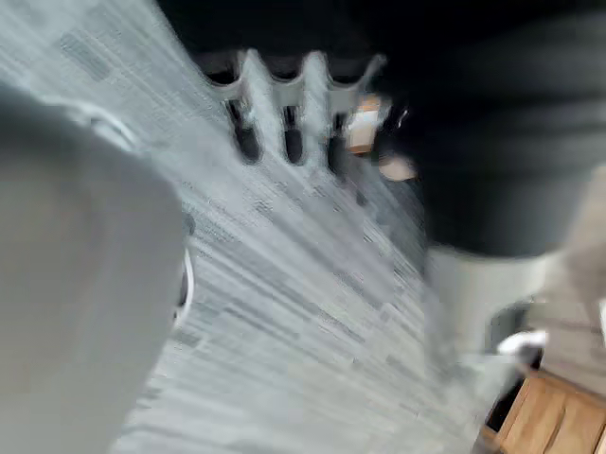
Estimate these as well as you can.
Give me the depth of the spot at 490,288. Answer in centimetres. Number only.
12.2
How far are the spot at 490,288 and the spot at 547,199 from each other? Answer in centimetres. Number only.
6.3
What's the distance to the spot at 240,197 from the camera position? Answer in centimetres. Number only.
65.9
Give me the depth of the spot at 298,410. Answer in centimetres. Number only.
85.0
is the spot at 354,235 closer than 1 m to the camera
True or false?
True
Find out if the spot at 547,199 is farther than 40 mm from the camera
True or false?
True
